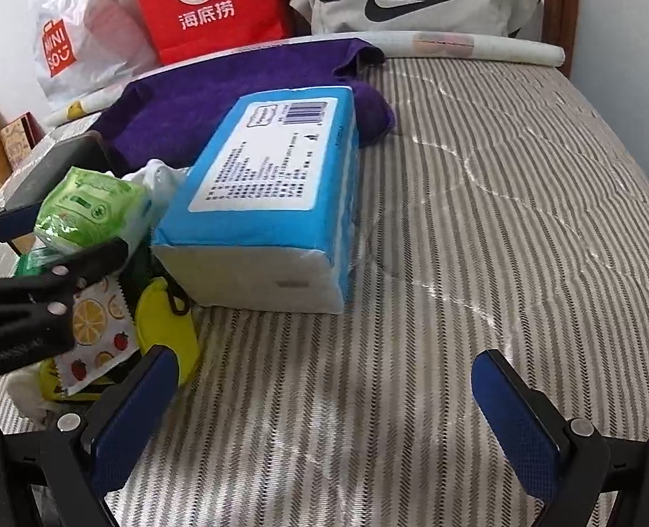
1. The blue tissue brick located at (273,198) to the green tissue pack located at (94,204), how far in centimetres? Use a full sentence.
The vector from the blue tissue brick located at (273,198) to the green tissue pack located at (94,204) has a length of 10.7 centimeters.
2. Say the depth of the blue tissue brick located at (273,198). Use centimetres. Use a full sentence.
Judging by eye, the blue tissue brick located at (273,198) is 15.9 centimeters from the camera.
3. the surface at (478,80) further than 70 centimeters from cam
no
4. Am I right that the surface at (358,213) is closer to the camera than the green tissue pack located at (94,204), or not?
no
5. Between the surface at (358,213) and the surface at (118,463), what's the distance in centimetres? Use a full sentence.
The distance of the surface at (358,213) from the surface at (118,463) is about 20.0 centimeters.
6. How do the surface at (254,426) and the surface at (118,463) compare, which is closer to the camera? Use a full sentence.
Of the surface at (118,463) and the surface at (254,426), the one nearer the lens is the surface at (118,463).
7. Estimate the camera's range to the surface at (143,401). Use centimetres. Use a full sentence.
The surface at (143,401) has a depth from the camera of 8.1 centimeters.
